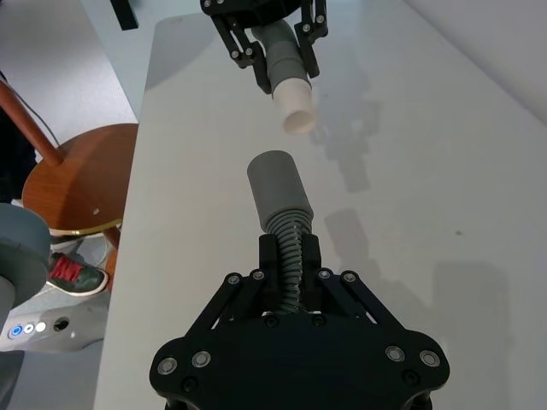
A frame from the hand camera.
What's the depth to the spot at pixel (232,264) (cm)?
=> Close to 32 centimeters.
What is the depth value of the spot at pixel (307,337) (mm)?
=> 115 millimeters.
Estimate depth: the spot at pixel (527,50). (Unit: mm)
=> The depth is 416 millimeters.
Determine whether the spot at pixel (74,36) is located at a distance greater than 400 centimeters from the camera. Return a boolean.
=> False
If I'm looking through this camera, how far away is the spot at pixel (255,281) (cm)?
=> That's 15 centimeters.
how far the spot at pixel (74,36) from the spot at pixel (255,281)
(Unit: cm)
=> Roughly 344 centimeters in a straight line.
